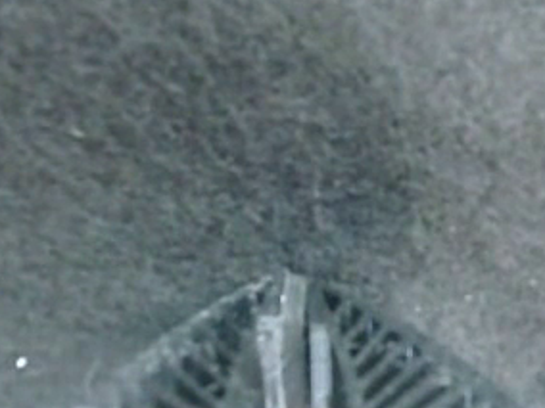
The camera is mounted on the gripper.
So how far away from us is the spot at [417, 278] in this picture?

Close to 142 mm.

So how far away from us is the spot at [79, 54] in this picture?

Close to 127 mm.

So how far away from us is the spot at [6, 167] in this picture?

Close to 132 mm.

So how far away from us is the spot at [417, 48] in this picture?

Close to 128 mm.

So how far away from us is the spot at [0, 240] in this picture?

Close to 136 mm.

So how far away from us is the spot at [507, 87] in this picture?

Close to 131 mm.

